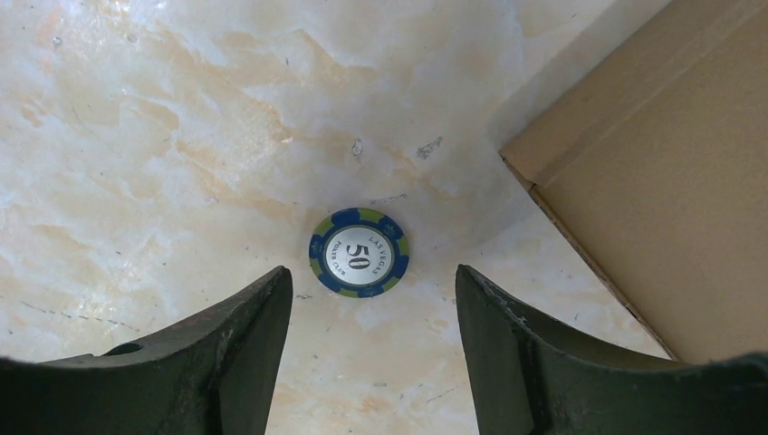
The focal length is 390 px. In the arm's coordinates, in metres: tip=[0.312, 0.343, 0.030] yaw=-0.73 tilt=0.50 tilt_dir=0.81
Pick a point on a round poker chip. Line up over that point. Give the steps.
Round poker chip: pixel (359, 244)
Spot straight below the gripper: (373, 264)
Gap right in the image ≈ -0.005 m
Gap up in the image ≈ 0.009 m
Image right, in the arm's axes = (cos(yaw), sin(yaw)) = (cos(-0.73), sin(-0.73)) = (0.745, -0.667)
Image up, in the arm's axes = (-sin(yaw), cos(yaw)) = (0.667, 0.745)
Move = gap right × image right + gap up × image up = -0.005 × (0.745, -0.667) + 0.009 × (0.667, 0.745) = (0.002, 0.010) m
Target = tip + move = (0.312, 0.343) + (0.002, 0.010) = (0.314, 0.353) m
Distance to move = √(0.002² + 0.010²) = 0.010 m
Lined up already (within 0.02 m)? 0.010 < 0.02, so yes
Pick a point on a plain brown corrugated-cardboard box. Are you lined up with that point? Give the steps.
Plain brown corrugated-cardboard box: pixel (638, 162)
Spot straight below the gripper: (373, 264)
Gap right in the image ≈ 0.098 m
Gap up in the image ≈ 0.042 m
Image right, in the arm's axes = (cos(yaw), sin(yaw)) = (cos(-0.73), sin(-0.73)) = (0.745, -0.667)
Image up, in the arm's axes = (-sin(yaw), cos(yaw)) = (0.667, 0.745)
Move = gap right × image right + gap up × image up = 0.098 × (0.745, -0.667) + 0.042 × (0.667, 0.745) = (0.101, -0.034) m
Target = tip + move = (0.312, 0.343) + (0.101, -0.034) = (0.413, 0.309) m
Distance to move = √(0.101² + (-0.034)²) = 0.107 m
Lined up (within 0.02 m)? 0.107 ≥ 0.02, so no
